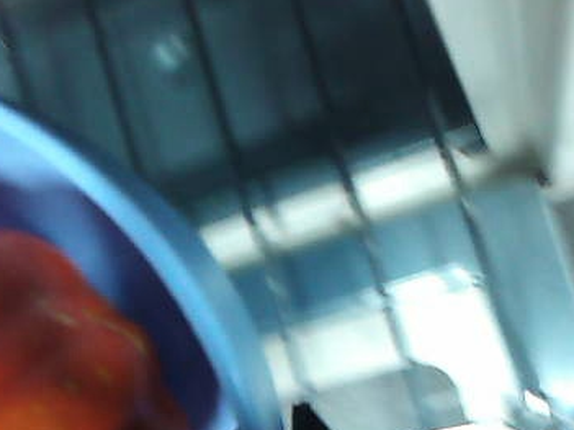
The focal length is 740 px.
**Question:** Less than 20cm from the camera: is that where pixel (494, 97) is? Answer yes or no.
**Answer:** Yes

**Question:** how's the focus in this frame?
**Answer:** Soft and blurry overall

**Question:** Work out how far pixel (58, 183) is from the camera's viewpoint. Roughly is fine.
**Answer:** Its depth is about 12cm.

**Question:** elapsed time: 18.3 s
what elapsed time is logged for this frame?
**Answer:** The logged elapsed time is 18.3 s.

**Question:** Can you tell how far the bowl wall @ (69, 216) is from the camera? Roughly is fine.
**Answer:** Somewhere near 12cm.

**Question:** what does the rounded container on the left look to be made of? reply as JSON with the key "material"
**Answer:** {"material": "plastic"}

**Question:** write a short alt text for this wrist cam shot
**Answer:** Blurry close-up of a rounded container holding something colourful, next to a shiny surface crossed by dark parallel lines.

